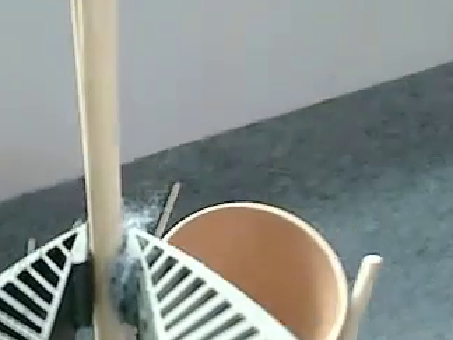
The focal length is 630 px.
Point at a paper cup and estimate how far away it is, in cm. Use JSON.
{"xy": [267, 273], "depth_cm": 27.8}
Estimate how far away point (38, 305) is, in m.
0.111
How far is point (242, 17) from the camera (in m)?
0.468
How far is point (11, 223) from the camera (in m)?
0.502
